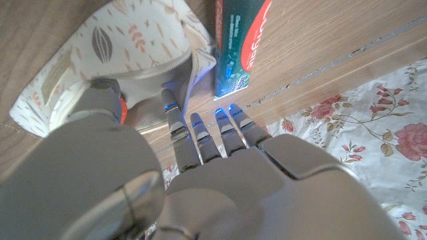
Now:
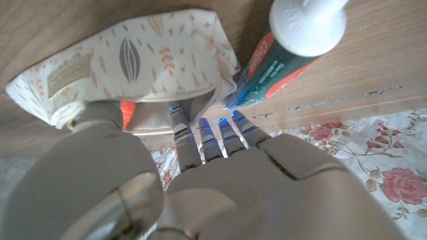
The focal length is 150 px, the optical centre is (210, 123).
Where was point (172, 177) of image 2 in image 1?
hidden
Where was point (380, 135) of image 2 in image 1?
[382, 97]
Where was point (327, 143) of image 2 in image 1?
[331, 119]
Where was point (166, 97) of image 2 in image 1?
[142, 74]
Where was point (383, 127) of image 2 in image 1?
[383, 89]
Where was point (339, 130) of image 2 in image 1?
[340, 103]
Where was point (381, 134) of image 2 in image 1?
[383, 96]
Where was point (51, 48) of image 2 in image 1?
[39, 61]
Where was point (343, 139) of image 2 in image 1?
[346, 111]
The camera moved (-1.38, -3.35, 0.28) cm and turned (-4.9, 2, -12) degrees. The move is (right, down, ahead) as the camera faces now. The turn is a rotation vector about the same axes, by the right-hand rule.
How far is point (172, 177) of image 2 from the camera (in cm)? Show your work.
Match in image 1: hidden, so can't triangulate
Depth ≈ 70.8 cm
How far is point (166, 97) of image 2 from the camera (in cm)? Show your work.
Match in image 1: (142, 74)
Lens distortion: small
Corrected for the turn = (142, 74) rotated by (4.9, -2, 12) degrees = (147, 44)
Disparity in y = 44 - 97 = -53 px
Pixels from centre = 44 - 123 = -79 px
Depth = (focal length * move down - pixels from centre * move ahead) / disparity = (150 * (-3.35) - (-79) * 0.28) / (-53) = (-502.5 - (-22.12)) / (-53) = -480.38 / (-53) = 9.1 cm
